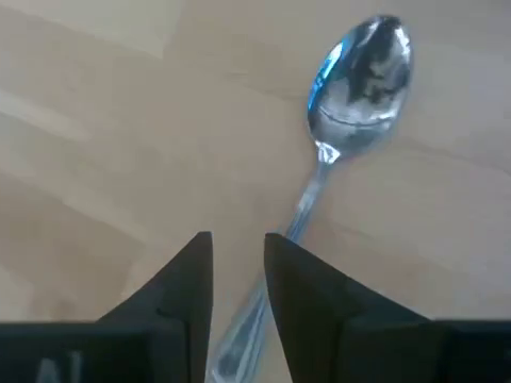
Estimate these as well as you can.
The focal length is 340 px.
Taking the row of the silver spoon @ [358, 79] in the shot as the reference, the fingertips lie below it.
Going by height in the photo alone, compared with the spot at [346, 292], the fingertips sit higher.
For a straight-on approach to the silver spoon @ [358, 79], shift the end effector 6 centimetres right and 5 centimetres up.
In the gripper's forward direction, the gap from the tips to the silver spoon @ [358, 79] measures 7 centimetres.
